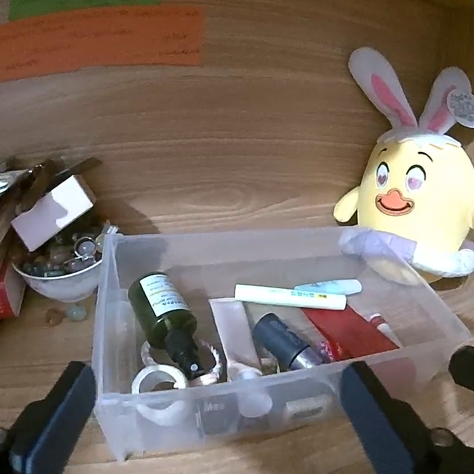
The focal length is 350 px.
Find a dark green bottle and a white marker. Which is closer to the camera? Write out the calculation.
Dark green bottle: at (166, 321), depth ≈ 24.8 cm
White marker: at (251, 293), depth ≈ 32.5 cm
Depths: 24.8 < 32.5
Closer to the camera: dark green bottle
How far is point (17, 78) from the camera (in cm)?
25.5
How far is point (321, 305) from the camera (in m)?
0.319
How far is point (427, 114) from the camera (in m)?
0.323
